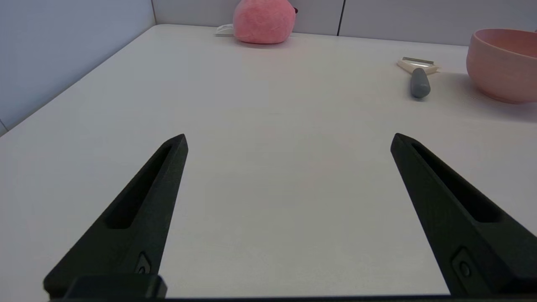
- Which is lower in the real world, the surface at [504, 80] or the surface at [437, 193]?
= surface at [504, 80]
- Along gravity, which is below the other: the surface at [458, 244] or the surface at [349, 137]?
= surface at [349, 137]
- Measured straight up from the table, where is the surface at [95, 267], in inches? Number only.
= 4.7
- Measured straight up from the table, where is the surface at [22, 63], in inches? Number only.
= 1.8
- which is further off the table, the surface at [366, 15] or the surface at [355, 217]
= surface at [366, 15]
